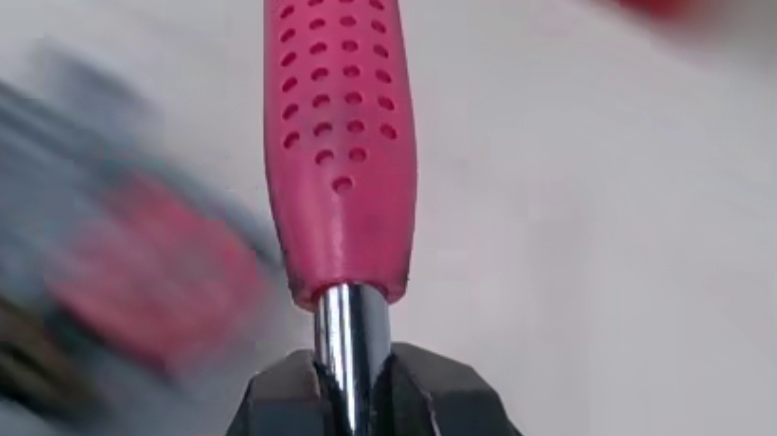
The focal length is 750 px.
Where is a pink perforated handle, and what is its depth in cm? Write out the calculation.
Location: (338, 103)
Endpoints: (266, 81), (406, 79)
Apparent size = √((406 - 266)² + (81 - 79)²) = 140 px
Actual size ≈ 2.2 cm
Distance = focal length · actual size / apparent size = 750 · 2.2 / 140 = 11.8 cm
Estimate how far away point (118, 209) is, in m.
0.239
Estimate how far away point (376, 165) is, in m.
0.106
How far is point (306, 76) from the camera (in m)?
0.112
